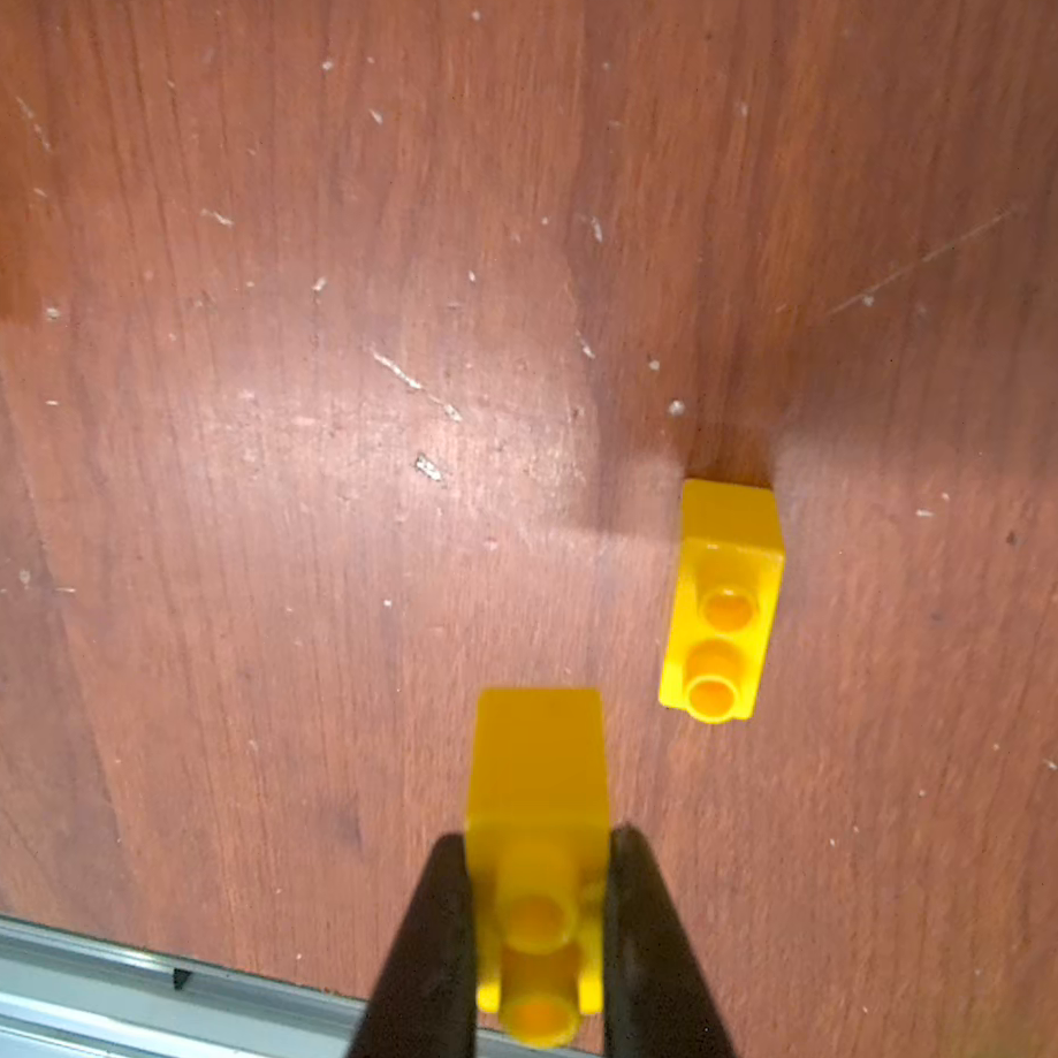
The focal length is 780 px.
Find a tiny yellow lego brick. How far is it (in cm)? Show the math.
Pixel: (535, 809)
Edge pixels: (467, 868), (607, 868)
Apparent size = 607 - 467 = 140 px
Physical size ≈ 1.6 cm
Depth = focal length × physical size / apparent size = 780 × 1.6 / 140 = 8.9 cm
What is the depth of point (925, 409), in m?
0.12
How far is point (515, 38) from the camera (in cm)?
10.9
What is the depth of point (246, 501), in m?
0.15
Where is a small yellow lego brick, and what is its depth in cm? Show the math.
Pixel: (728, 517)
Edge pixels: (676, 598), (773, 609)
Apparent size = √((773 - 676)² + (609 - 598)²) = 98 px
Physical size ≈ 1.4 cm
Depth = focal length × physical size / apparent size = 780 × 1.4 / 98 = 11.1 cm
